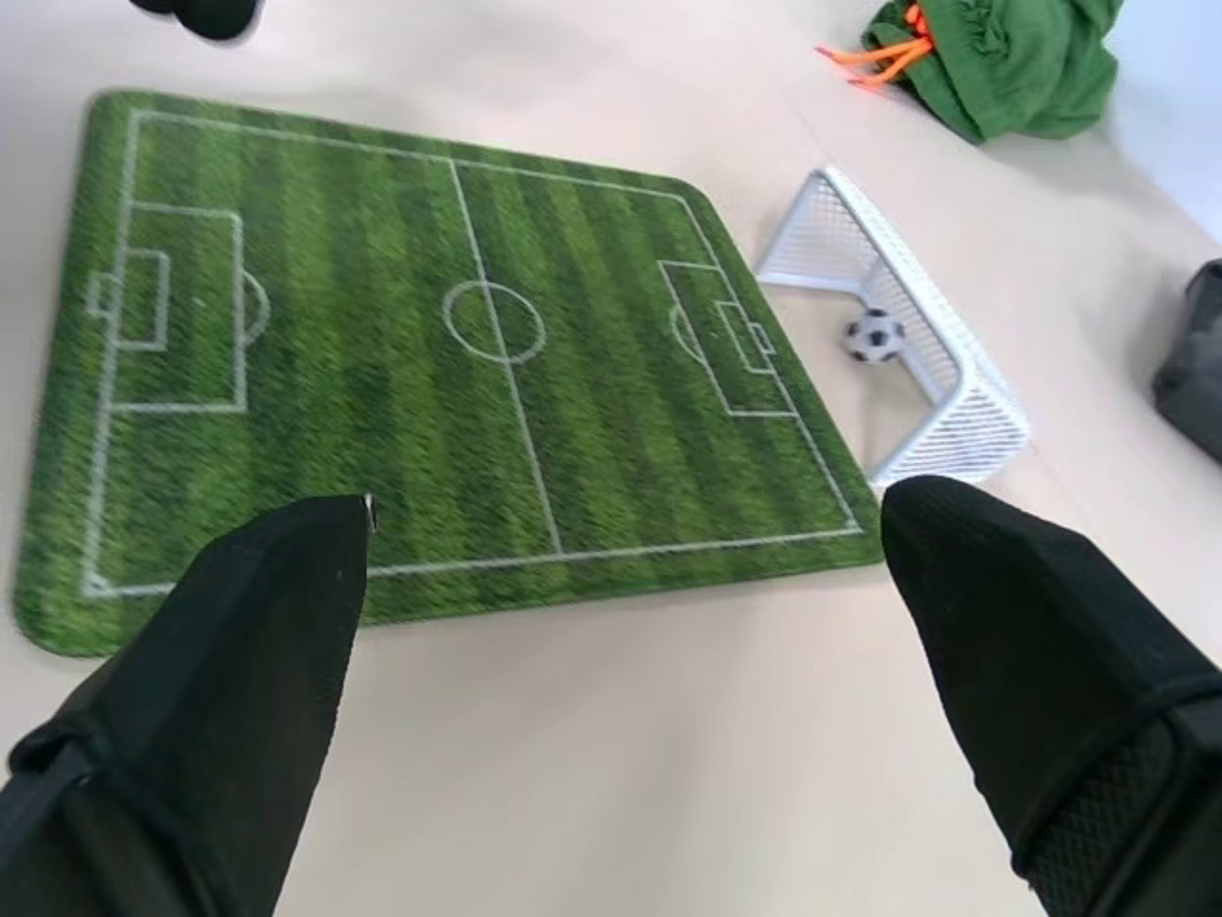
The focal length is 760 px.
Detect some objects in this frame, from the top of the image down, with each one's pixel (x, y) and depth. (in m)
1. green cloth bag: [995, 67]; 0.547 m
2. white toy soccer goal: [833, 237]; 0.324 m
3. small soccer ball: [877, 337]; 0.320 m
4. green soccer field mat: [548, 381]; 0.241 m
5. dark gray object: [1188, 386]; 0.373 m

